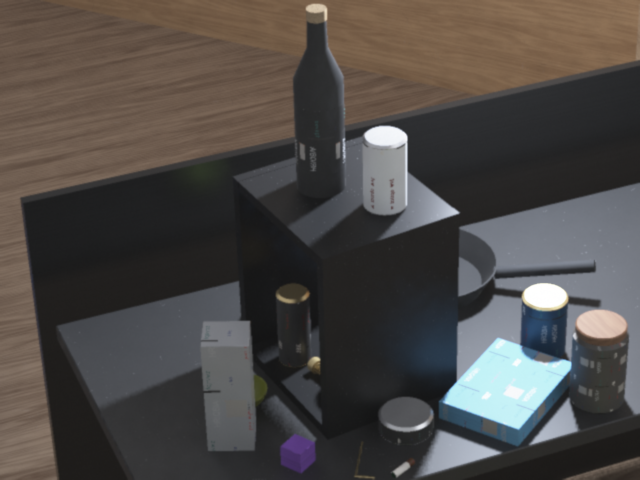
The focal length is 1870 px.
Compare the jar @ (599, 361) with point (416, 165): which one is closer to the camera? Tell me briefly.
The closer one is the jar @ (599, 361).
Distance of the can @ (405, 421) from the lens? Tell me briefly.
It's roughly 2.87 m from the lens.
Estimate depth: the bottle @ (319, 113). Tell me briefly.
It's 2.78 m away.
